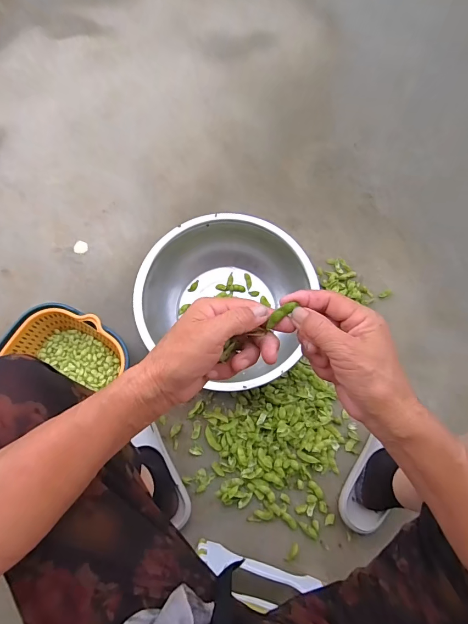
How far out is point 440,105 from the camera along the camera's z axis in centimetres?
110.7

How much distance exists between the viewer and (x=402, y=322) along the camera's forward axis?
81.0 cm

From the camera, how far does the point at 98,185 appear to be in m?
0.890

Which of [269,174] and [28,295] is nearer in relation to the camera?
[28,295]

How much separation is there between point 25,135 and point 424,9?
4.066 feet

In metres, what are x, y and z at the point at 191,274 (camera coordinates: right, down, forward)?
(-0.094, -0.085, 0.809)

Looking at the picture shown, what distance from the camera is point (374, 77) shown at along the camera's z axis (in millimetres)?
1035

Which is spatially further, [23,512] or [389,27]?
[389,27]

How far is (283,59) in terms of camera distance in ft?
3.259

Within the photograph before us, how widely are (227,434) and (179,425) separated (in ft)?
0.326

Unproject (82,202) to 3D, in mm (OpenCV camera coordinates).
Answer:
(-367, -263, 870)

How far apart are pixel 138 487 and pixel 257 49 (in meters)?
1.119

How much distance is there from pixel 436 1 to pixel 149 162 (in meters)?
1.007

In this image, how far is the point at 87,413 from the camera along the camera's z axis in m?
0.287

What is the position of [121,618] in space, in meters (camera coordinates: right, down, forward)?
(-0.108, 0.293, 0.345)

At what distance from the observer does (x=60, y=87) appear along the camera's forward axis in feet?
3.196

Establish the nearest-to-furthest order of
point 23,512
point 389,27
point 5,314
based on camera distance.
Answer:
point 23,512 → point 5,314 → point 389,27

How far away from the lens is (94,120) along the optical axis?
37.05 inches

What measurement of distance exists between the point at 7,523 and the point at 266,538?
537mm

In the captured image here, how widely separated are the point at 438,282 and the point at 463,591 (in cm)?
65.5

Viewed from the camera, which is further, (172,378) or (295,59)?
(295,59)

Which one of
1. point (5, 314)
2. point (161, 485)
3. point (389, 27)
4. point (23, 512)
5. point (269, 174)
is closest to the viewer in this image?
point (23, 512)

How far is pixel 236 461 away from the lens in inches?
27.78
